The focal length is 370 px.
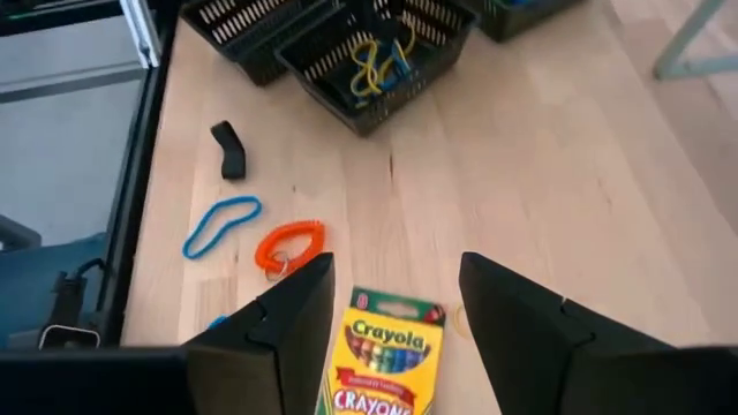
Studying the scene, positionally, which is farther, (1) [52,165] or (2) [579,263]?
(1) [52,165]

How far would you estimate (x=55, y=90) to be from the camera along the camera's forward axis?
167.9 centimetres

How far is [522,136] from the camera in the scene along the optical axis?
33.0cm

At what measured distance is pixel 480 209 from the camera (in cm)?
30.4

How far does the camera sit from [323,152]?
347 millimetres

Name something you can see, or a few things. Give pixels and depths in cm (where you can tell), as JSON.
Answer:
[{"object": "orange coil", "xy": [288, 244], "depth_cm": 30.9}, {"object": "yellow-green crayon box", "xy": [386, 357], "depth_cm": 25.2}, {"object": "blue band", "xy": [221, 226]}, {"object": "black clip", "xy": [231, 150], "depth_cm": 34.6}]

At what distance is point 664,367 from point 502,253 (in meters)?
0.252

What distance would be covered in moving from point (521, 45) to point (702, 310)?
0.274 m

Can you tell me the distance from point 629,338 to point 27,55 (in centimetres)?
256.5

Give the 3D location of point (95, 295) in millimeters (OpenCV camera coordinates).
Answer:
(-224, 75, 306)

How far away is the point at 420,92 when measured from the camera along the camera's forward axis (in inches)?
14.32

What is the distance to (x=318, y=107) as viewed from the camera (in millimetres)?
371

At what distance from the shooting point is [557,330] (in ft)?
0.208

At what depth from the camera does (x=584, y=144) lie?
1.046ft

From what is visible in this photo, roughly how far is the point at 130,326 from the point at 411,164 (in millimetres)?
264

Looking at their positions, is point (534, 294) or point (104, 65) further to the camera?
point (104, 65)

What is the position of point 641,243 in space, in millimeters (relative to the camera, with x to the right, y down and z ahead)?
(204, 29, 276)

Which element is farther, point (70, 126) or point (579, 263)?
point (70, 126)
